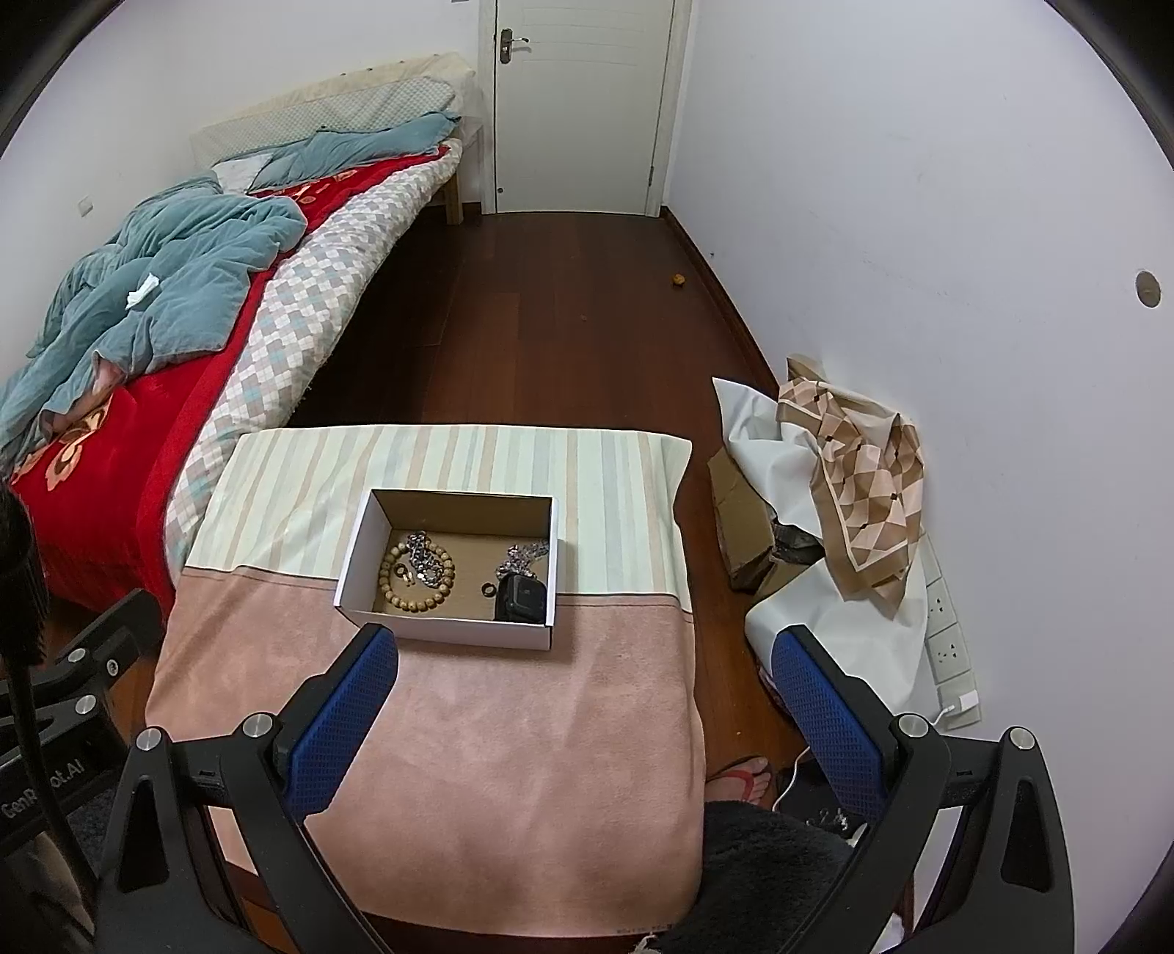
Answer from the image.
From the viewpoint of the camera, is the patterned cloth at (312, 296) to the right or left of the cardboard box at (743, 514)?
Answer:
left
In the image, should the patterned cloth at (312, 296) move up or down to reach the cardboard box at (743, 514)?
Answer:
down
